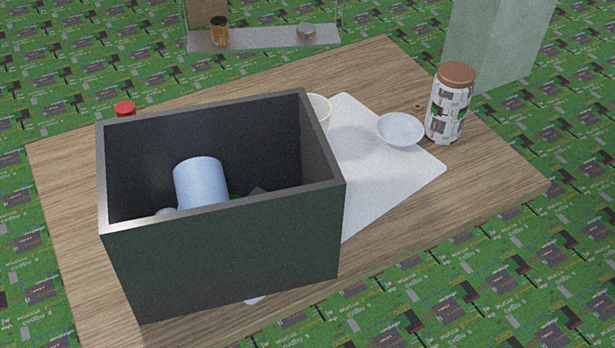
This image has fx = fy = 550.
Report the depth value at the jar @ (449, 102). Reply in plain English. The jar @ (449, 102) is at a depth of 38.4 inches.
How far is the bowl @ (399, 129) from me, looking through this camera? Reply in plain English. Seen from the camera, the bowl @ (399, 129) lies at a depth of 42.5 inches.
is the surface at (98, 9) behind the surface at (594, 128) depth-wise
Reply YES or NO. YES
At what distance from the camera does the surface at (253, 226) appear? Reply in plain English. The depth of the surface at (253, 226) is 27.6 inches.
What depth does the camera see the surface at (167, 205) at? Reply in plain English. The camera depth at the surface at (167, 205) is 35.7 inches.
Which is more close to camera, the surface at (133, 269) or the surface at (499, 256)? Reply in plain English. In the depth comparison of the surface at (133, 269) and the surface at (499, 256), the closer one is the surface at (133, 269).
please estimate depth for the surface at (323, 32)
Reply in plain English. The surface at (323, 32) has a depth from the camera of 95.4 inches.
